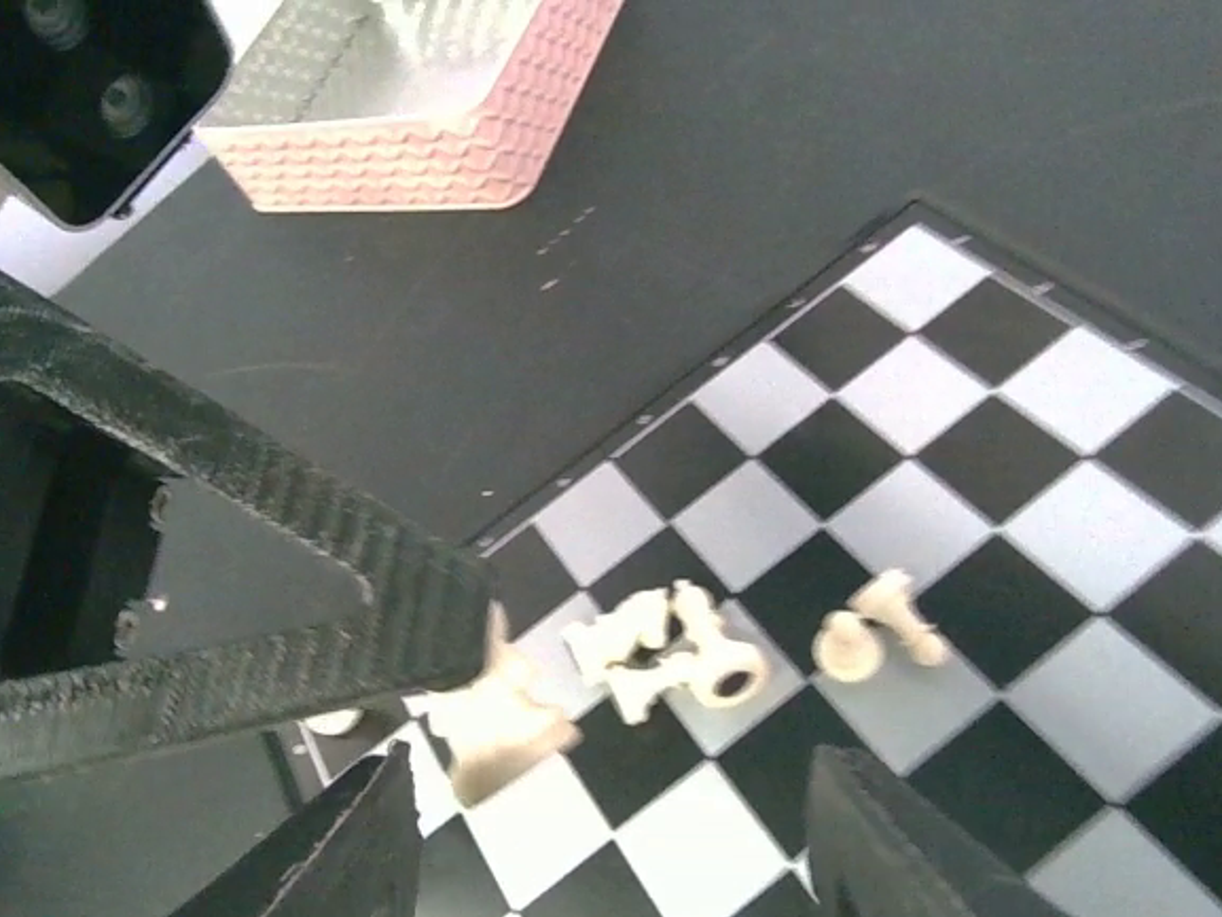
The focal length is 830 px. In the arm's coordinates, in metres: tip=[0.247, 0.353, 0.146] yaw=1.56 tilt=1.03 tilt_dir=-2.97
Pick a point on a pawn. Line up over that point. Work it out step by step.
Pawn: at (848, 651)
Going straight down, the gripper lands at: (756, 907)
Error right in the picture ≈ 0.029 m
Error up in the picture ≈ 0.056 m
Picture right, in the arm's axes = (cos(yaw), sin(yaw)) = (cos(1.56), sin(1.56)) = (0.011, 1.000)
Picture up, in the arm's axes = (-sin(yaw), cos(yaw)) = (-1.000, 0.011)
Move = error right × picture right + error up × picture up = 0.029 × (0.011, 1.000) + 0.056 × (-1.000, 0.011) = (-0.056, 0.030) m
New position = tip + move = (0.247, 0.353) + (-0.056, 0.030) = (0.191, 0.383) m
Distance to move = √((-0.056)² + 0.030²) = 0.064 m
Lined up before the move (within 0.02 m)? 0.064 ≥ 0.02, so no
